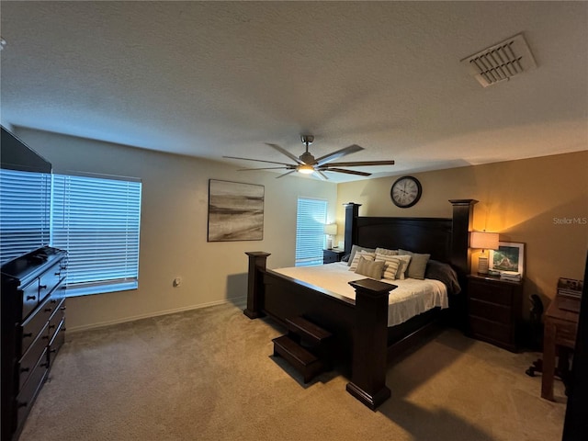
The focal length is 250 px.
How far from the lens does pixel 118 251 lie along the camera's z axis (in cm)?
343

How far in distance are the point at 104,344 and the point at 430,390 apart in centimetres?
340

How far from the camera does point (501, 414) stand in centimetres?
200

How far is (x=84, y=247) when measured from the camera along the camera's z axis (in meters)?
3.21

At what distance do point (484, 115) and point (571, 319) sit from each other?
1.86 m

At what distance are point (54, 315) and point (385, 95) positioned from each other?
3469mm

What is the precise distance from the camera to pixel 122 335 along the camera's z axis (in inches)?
121

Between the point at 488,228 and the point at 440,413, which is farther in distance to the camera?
the point at 488,228

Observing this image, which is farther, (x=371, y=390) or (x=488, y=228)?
(x=488, y=228)

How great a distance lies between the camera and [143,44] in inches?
54.1

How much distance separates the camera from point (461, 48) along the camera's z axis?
4.29ft

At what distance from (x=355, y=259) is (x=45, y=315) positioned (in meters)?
3.70

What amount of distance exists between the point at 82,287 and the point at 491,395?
180 inches

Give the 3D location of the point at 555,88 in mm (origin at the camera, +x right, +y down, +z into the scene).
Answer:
(1703, -859, 1649)

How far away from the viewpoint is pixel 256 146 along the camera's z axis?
3.20m

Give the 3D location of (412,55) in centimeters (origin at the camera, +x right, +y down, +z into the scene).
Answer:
(65, -90, 138)

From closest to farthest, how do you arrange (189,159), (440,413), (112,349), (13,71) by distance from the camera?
(13,71)
(440,413)
(112,349)
(189,159)

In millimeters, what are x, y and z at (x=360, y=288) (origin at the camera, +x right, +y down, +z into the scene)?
(566, 574, 2152)

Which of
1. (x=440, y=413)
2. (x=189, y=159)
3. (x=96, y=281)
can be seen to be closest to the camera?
(x=440, y=413)

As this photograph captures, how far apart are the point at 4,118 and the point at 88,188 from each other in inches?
38.3

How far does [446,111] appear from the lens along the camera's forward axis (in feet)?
6.71

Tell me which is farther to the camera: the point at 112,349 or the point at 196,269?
the point at 196,269

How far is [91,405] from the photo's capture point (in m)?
1.97
